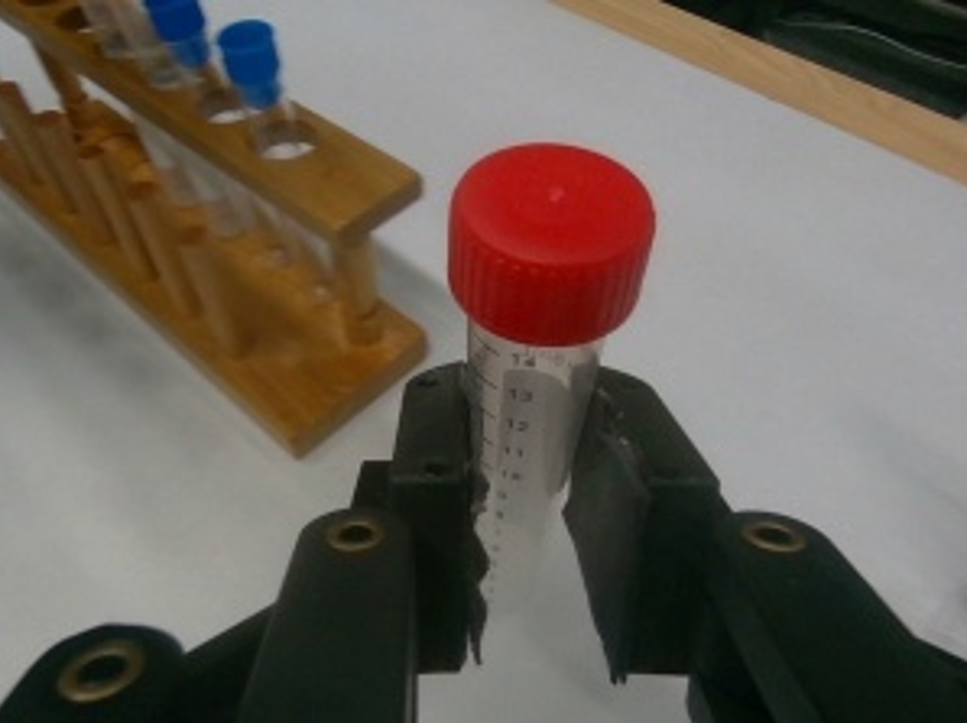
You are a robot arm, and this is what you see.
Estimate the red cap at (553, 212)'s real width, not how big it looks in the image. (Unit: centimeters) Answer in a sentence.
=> The red cap at (553, 212) has a width of 1.5 cm.
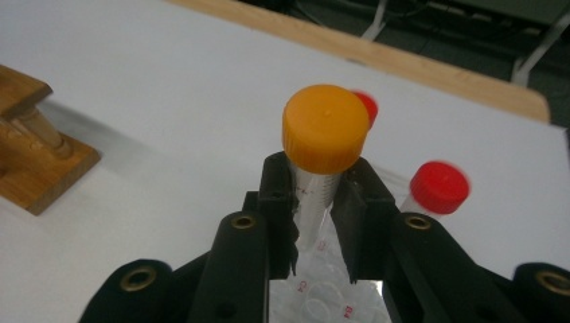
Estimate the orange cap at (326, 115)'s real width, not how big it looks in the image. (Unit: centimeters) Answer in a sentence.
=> The orange cap at (326, 115) has a width of 1.6 cm.
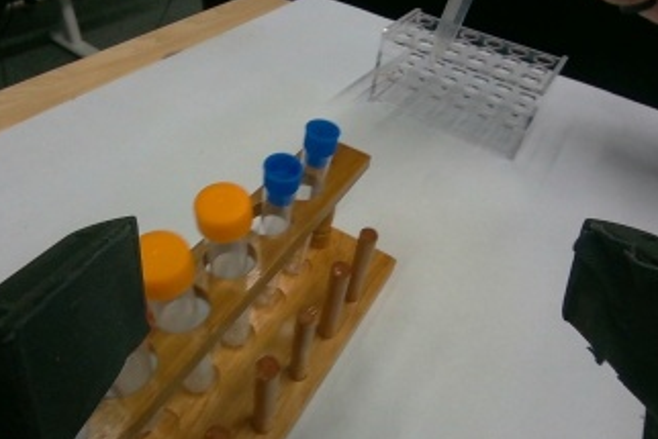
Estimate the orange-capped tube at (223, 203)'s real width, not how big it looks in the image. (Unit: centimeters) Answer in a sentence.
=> The orange-capped tube at (223, 203) has a width of 1.7 cm.
